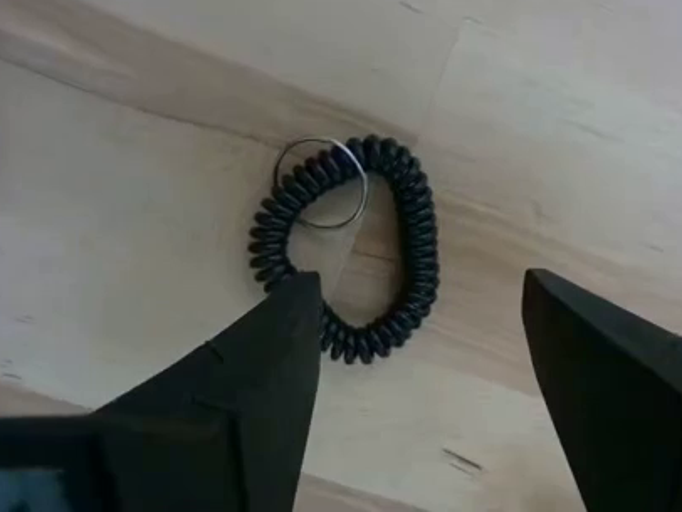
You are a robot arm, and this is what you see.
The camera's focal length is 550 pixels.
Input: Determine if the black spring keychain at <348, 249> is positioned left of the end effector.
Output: yes
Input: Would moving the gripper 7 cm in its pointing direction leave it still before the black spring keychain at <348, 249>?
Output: no
